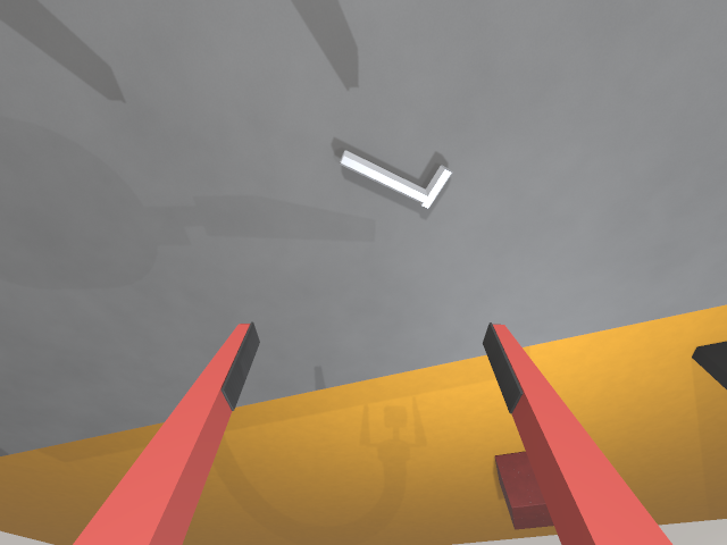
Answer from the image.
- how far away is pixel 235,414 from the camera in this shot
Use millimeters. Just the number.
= 1606
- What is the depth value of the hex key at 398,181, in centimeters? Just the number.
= 17.8
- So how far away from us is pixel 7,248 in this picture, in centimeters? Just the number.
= 21.2
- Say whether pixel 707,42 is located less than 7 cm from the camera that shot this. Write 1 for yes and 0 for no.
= 0
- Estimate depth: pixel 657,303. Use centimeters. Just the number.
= 25.1
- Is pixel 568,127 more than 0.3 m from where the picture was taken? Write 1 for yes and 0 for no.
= 0
